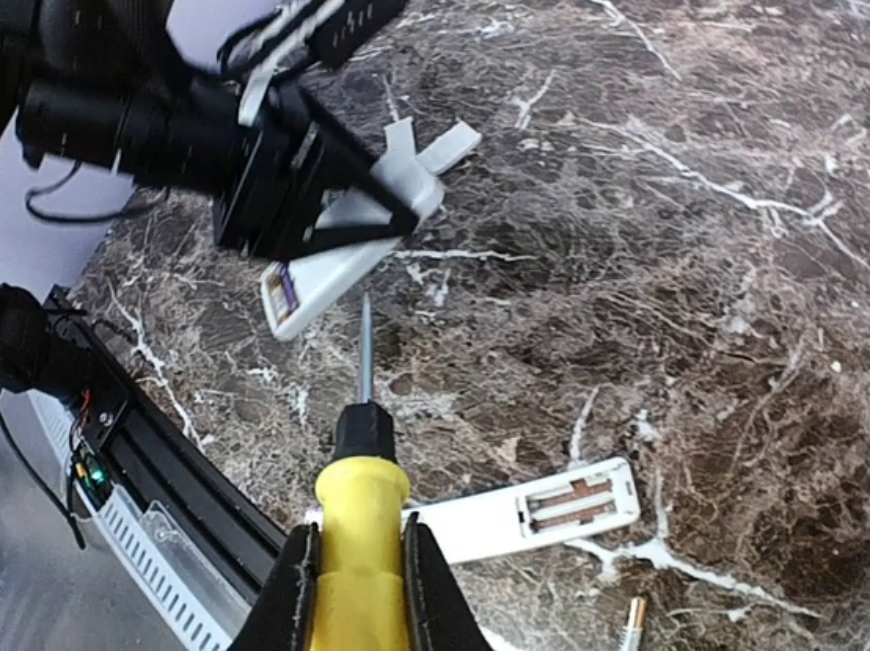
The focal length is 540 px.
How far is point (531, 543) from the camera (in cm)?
24.0
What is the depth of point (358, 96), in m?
0.516
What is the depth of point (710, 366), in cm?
25.1
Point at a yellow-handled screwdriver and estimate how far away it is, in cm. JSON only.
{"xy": [361, 490], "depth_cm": 9.4}
